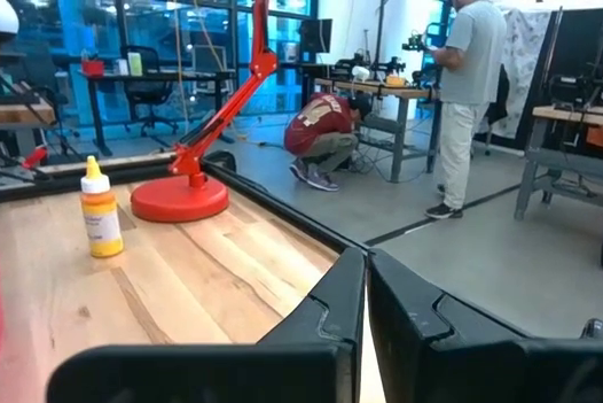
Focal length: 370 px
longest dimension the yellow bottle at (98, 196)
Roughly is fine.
5 in.
